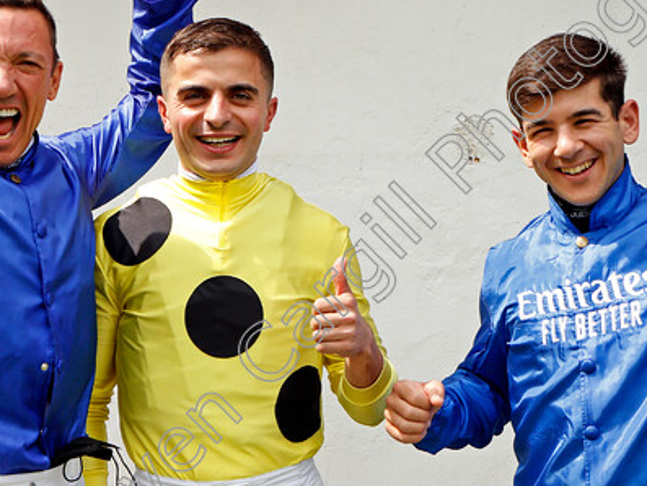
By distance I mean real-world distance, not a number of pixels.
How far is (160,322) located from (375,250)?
152 centimetres

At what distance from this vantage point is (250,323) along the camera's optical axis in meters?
2.57

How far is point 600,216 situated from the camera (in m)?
2.50

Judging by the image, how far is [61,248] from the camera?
249cm

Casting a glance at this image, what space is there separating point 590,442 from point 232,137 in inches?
40.8

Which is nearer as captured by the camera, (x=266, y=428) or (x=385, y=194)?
(x=266, y=428)

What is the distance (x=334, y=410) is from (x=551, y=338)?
1.63 meters

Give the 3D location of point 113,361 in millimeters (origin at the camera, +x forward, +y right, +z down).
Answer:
(2709, -505, 283)

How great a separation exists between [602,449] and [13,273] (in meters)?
1.29

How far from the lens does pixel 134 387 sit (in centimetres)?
263

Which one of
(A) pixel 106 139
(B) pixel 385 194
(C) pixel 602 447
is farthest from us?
(B) pixel 385 194

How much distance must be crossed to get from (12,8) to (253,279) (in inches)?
32.4

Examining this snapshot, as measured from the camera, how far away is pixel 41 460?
245cm

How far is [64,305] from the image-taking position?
2477mm

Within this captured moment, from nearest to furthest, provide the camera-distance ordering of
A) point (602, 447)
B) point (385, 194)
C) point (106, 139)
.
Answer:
point (602, 447), point (106, 139), point (385, 194)

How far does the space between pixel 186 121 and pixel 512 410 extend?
989mm

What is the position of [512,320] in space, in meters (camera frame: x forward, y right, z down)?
(2.56, 0.42, 0.17)

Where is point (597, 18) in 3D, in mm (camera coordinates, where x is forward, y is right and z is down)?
(3964, 951, -781)

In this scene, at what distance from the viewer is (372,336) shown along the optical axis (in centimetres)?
251

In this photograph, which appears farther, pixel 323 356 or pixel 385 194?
pixel 385 194

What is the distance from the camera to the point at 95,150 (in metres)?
2.81

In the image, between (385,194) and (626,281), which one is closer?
(626,281)

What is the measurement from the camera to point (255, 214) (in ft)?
8.79
